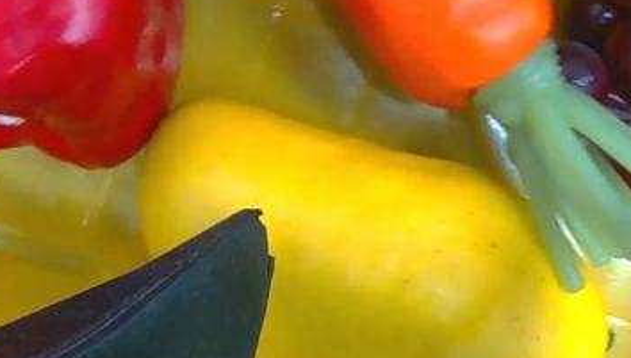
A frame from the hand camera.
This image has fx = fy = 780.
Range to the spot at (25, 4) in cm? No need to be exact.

15 cm

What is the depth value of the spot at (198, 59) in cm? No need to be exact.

21 cm

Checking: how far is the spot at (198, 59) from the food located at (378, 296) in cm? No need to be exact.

8 cm

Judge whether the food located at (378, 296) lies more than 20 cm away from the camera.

no

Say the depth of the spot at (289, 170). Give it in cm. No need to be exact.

17 cm

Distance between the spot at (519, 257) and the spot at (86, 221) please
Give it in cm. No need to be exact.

11 cm

